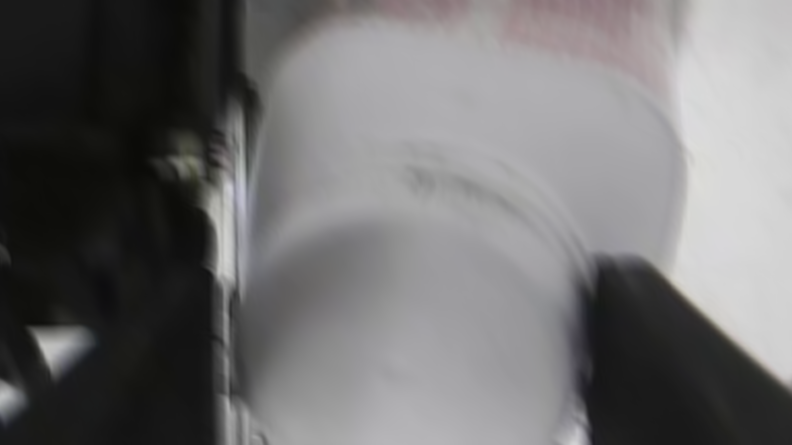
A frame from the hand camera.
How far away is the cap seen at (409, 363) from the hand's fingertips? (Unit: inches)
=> 0.4 inches.
